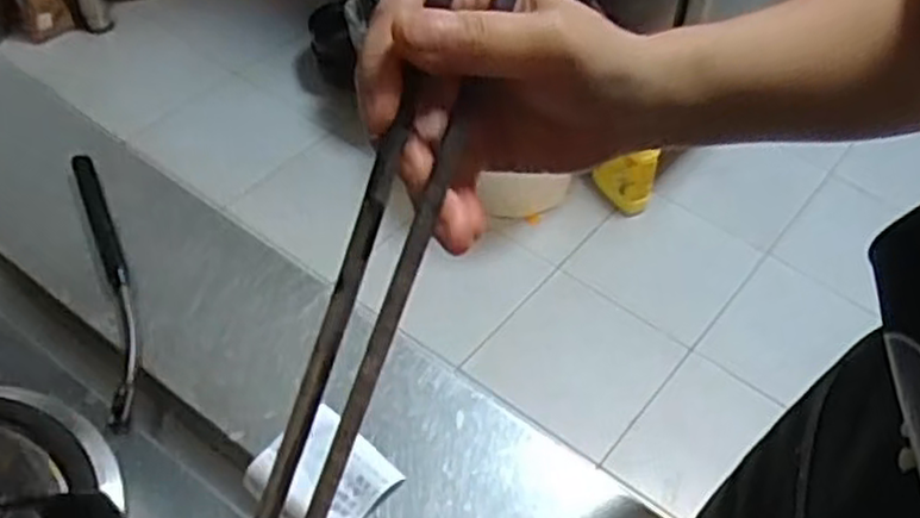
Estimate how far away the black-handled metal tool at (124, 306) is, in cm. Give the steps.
Edges: (88, 155), (128, 429)
Actual span across the view ≈ 19.2 cm
Apparent span = √((128 − 88)² + (429 − 155)²) = 277 px
Focal length ≈ 870 px
Depth = focal length × actual span / apparent span = 870 × 19.2 / 277 = 60.3 cm
